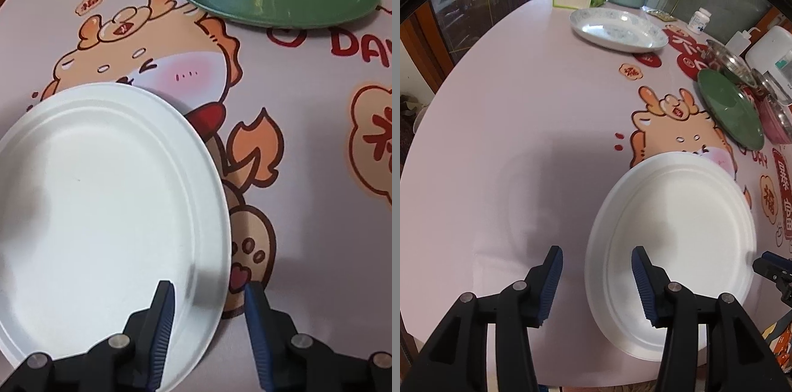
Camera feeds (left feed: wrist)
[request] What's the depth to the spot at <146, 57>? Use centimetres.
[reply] ~19.2 cm
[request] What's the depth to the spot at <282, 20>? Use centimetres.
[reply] ~16.8 cm
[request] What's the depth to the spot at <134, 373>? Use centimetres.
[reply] ~6.3 cm
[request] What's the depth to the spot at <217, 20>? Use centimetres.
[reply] ~18.5 cm
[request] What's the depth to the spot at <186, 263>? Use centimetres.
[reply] ~14.5 cm
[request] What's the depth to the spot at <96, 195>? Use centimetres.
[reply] ~17.3 cm
